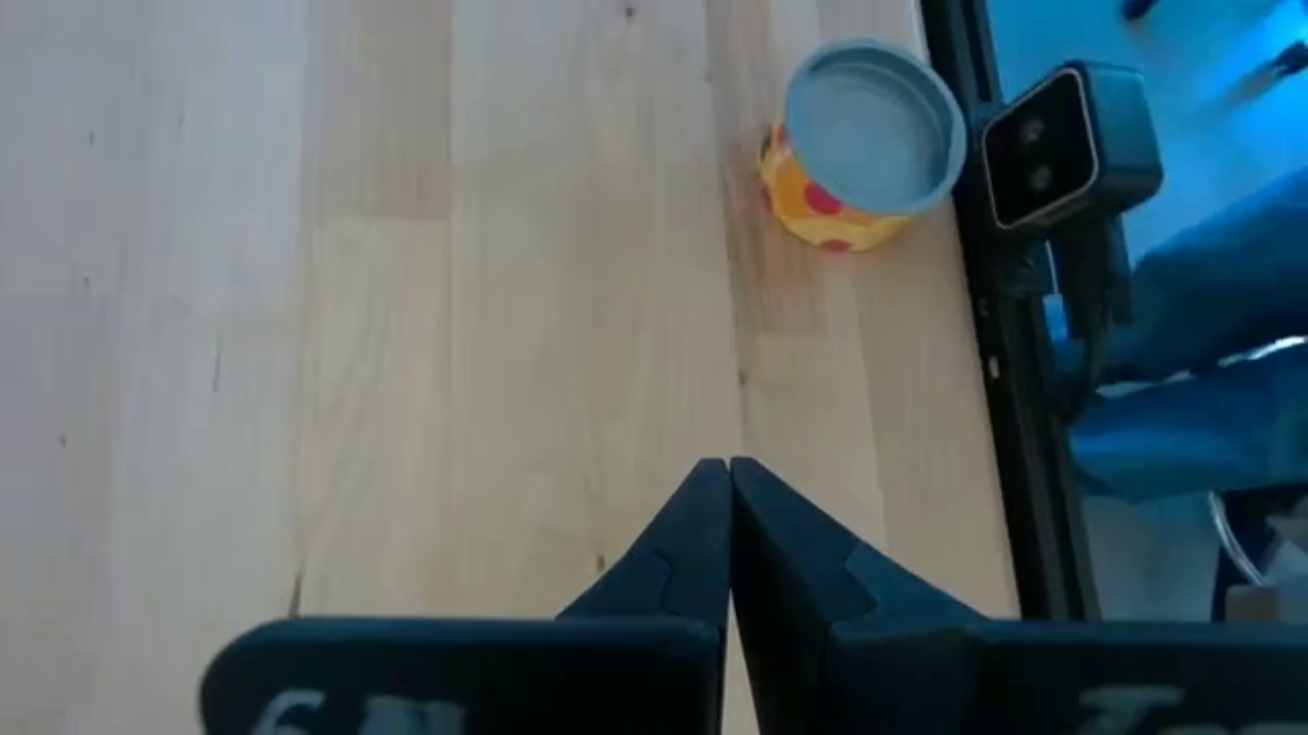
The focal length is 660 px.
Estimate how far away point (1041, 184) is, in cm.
22.7
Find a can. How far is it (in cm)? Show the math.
Location: (865, 143)
Endpoints: (818, 245), (909, 55)
Apparent span = √((909 - 818)² + (245 - 55)²) = 211 px
Physical span ≈ 7.2 cm
Depth = focal length · physical span / apparent span = 660 · 7.2 / 211 = 22.5 cm
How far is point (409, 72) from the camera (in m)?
0.229
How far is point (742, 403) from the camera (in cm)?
22.7
